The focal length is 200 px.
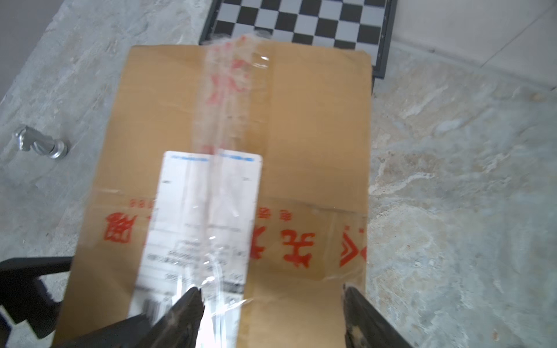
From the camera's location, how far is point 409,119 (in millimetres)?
269

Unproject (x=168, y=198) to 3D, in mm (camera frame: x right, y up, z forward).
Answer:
(-72, -7, 142)

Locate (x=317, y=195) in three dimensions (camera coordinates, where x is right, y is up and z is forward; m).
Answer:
(0.032, -0.004, 0.128)

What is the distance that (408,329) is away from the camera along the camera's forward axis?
0.746 feet

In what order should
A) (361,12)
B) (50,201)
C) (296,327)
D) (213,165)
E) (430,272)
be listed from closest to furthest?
(296,327) → (213,165) → (430,272) → (361,12) → (50,201)

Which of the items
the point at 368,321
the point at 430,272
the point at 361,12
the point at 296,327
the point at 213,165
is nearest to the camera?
the point at 368,321

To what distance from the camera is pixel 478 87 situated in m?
0.27

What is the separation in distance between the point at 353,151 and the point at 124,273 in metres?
0.17

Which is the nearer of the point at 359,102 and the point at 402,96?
the point at 359,102

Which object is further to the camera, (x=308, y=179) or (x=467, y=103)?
(x=467, y=103)

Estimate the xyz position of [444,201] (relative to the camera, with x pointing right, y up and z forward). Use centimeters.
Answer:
(22.4, -1.5, 24.8)

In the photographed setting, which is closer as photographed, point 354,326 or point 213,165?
point 354,326

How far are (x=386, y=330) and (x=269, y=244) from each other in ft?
0.24

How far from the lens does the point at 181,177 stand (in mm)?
143

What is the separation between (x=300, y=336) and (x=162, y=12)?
1.509 ft

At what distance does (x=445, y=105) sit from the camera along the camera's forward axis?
0.881 feet

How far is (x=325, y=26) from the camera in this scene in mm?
259

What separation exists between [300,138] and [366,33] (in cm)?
22.2

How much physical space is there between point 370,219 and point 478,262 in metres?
0.13

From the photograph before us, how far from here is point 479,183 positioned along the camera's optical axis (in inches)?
9.79

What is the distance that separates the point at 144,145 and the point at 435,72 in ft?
1.24

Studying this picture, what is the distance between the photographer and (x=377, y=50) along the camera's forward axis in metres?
0.25

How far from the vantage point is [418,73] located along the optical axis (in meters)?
0.28
